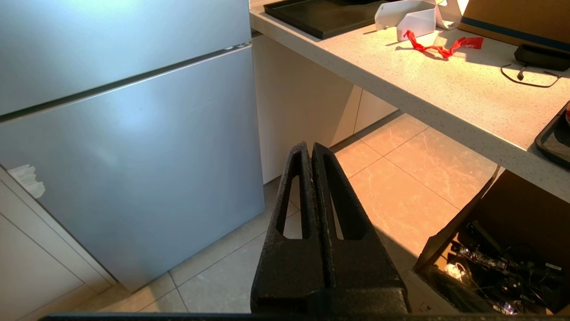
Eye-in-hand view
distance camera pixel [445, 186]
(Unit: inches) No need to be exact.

56 inches

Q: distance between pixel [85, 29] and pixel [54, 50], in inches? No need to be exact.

3 inches

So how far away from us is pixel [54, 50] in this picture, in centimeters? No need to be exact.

53 centimeters

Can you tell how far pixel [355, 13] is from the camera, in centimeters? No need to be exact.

76 centimeters

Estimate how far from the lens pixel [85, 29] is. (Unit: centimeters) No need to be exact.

54 centimeters

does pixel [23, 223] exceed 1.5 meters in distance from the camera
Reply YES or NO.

NO

